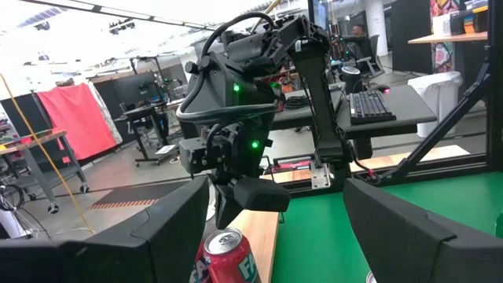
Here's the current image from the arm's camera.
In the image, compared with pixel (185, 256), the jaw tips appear higher.
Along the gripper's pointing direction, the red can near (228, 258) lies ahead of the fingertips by 16.0 centimeters.
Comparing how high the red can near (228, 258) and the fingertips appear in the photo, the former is lower.
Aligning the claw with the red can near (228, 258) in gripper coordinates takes 4.3 centimeters to the left and 19.5 centimeters down.
